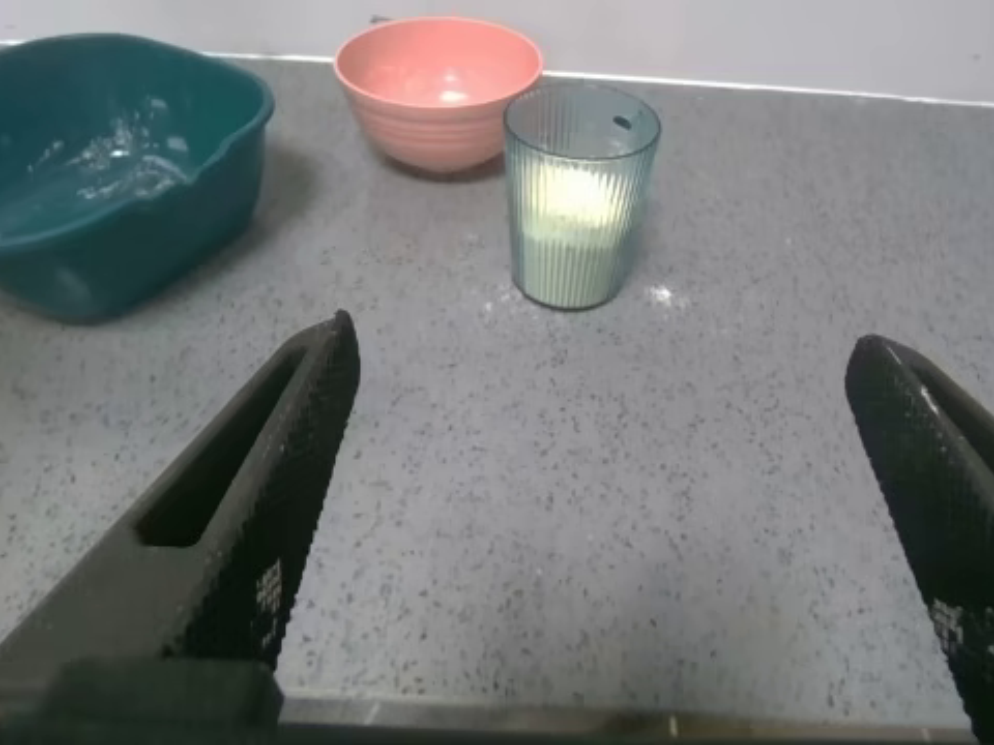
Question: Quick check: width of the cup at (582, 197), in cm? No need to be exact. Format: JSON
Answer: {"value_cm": 8}

